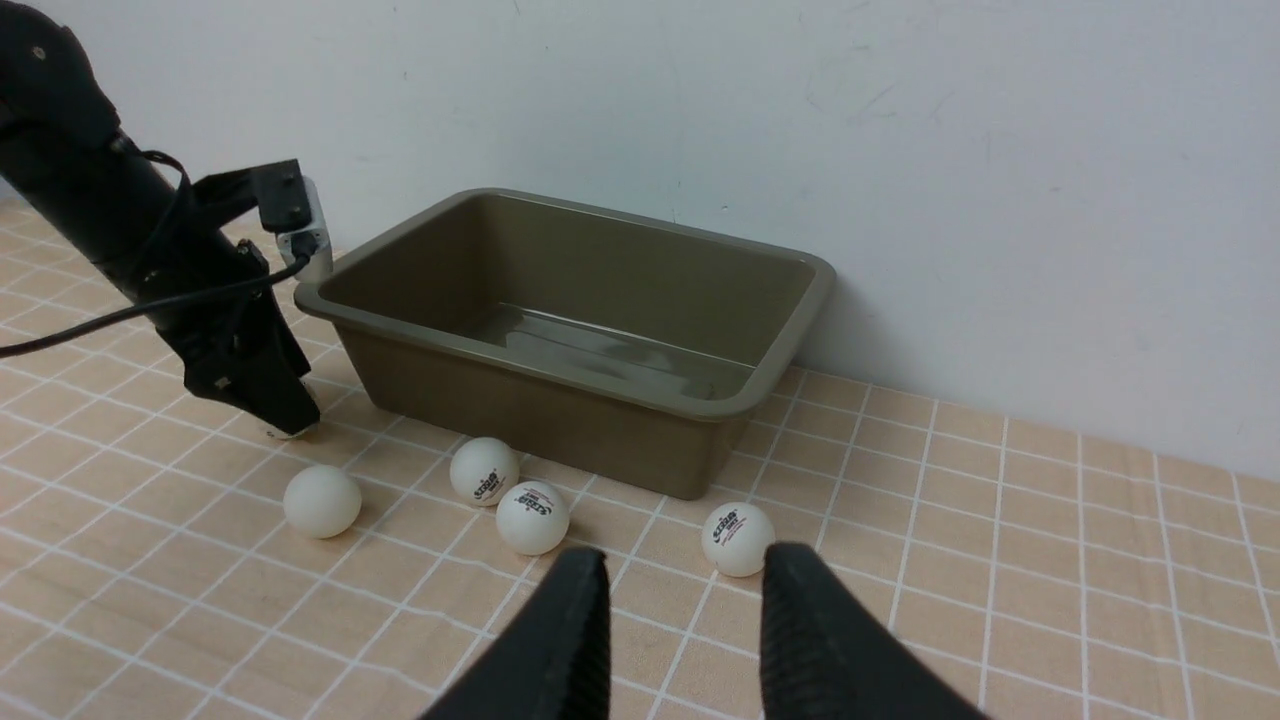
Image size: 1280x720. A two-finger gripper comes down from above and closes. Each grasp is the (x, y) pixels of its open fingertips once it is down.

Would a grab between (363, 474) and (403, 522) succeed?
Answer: No

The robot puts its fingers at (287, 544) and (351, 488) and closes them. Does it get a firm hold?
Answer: Yes

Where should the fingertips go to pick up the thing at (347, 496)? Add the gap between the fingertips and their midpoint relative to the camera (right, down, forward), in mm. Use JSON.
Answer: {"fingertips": [[266, 530], [381, 504]], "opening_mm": 61, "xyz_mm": [-188, 80, 512]}

